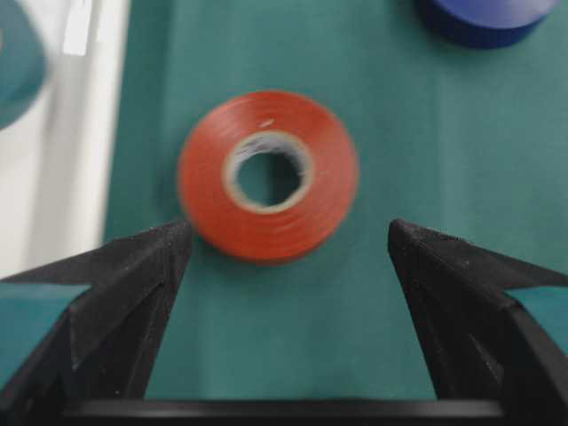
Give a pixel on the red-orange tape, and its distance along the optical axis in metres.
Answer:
(332, 177), 0.238 metres

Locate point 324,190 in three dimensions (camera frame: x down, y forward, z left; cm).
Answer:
(-0.8, 23.6, -2.1)

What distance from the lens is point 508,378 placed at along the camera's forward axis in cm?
9.1

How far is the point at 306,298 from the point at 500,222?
3.74 inches

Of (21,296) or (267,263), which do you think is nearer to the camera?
(21,296)

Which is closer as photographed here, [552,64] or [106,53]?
[106,53]

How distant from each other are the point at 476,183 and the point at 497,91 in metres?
0.05

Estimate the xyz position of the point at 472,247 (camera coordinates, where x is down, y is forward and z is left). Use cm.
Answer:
(0.9, 12.8, -4.5)

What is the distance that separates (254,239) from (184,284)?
0.04m

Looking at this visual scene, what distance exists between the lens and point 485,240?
253mm

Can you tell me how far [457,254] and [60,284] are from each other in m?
0.08

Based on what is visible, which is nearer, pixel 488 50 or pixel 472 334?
pixel 472 334

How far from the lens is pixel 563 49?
282 millimetres

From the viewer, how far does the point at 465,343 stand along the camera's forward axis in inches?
4.98

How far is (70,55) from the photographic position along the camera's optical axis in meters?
0.27

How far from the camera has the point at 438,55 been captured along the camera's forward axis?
278 mm

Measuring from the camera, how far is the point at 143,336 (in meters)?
0.14

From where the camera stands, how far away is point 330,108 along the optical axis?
0.877 ft
